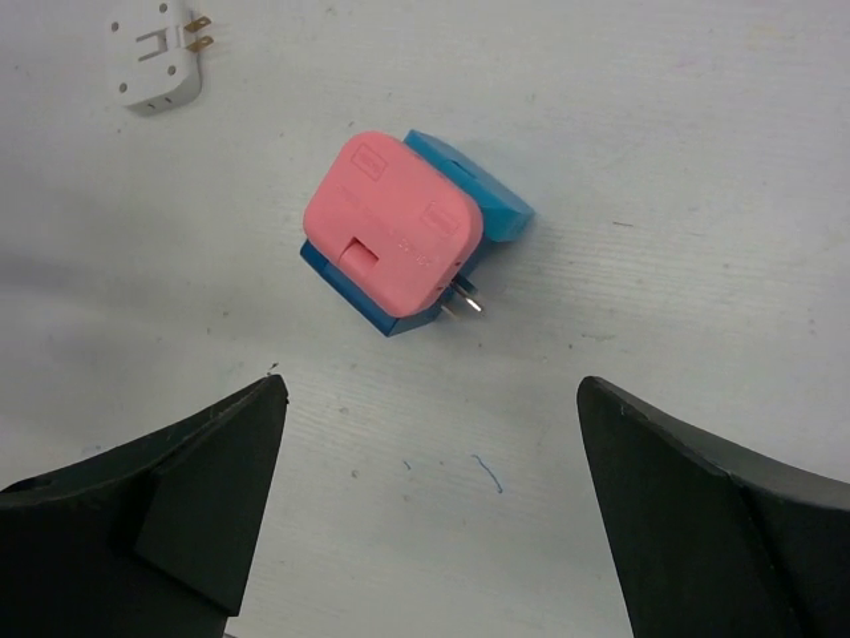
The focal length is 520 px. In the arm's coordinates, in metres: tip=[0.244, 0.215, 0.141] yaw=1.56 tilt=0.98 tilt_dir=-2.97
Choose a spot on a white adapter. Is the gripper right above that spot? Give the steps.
White adapter: at (154, 45)
Spot straight below the gripper: (498, 381)
Gap right in the image ≈ -0.200 m
Gap up in the image ≈ 0.200 m
Image right, in the arm's axes = (cos(yaw), sin(yaw)) = (cos(1.56), sin(1.56)) = (0.011, 1.000)
Image up, in the arm's axes = (-sin(yaw), cos(yaw)) = (-1.000, 0.011)
Move = gap right · image right + gap up · image up = -0.200 · (0.011, 1.000) + 0.200 · (-1.000, 0.011) = (-0.202, -0.198) m
New position = tip + move = (0.244, 0.215) + (-0.202, -0.198) = (0.042, 0.017) m
Length of the move = √((-0.202)² + (-0.198)²) = 0.283 m
Lined up (within 0.02 m)? 0.283 ≥ 0.02, so no
